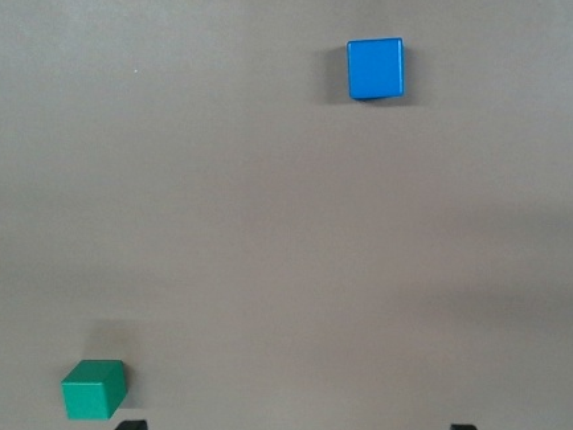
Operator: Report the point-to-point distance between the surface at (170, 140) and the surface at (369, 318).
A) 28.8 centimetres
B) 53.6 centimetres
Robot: A)
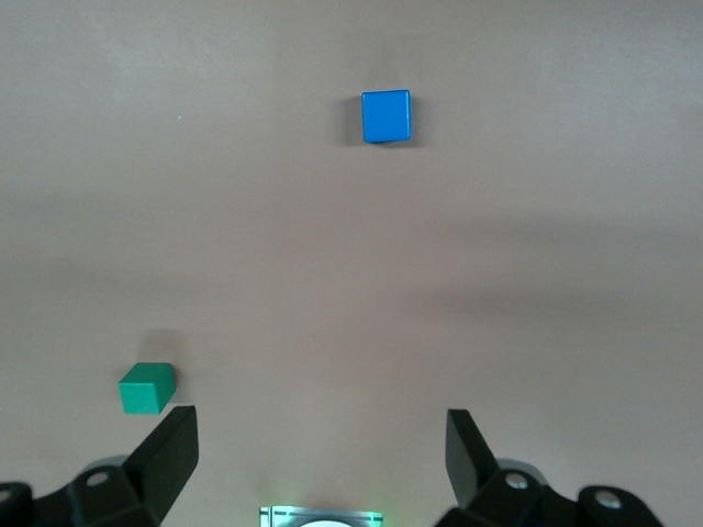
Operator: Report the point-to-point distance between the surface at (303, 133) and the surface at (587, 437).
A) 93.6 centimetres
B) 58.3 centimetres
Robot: B)
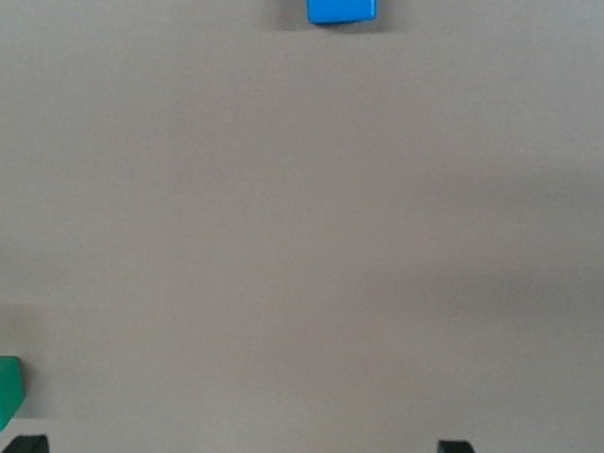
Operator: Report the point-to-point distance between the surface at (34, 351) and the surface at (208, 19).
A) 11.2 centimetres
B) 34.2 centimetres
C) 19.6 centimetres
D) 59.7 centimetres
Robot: B)
